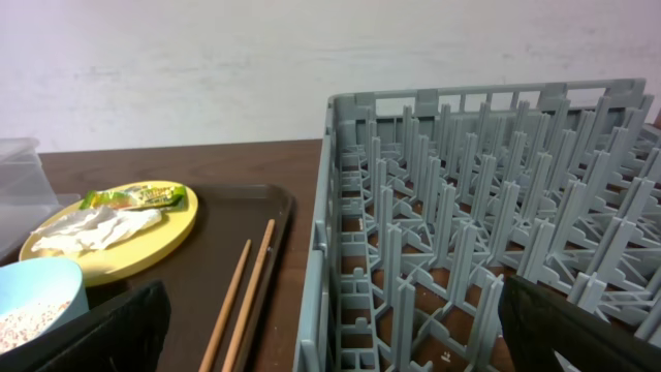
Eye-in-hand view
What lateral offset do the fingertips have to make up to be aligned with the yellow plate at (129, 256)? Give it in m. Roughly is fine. 0.22 meters left
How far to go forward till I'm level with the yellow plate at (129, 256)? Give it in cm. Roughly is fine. approx. 22 centimeters
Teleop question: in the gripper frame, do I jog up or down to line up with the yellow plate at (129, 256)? down
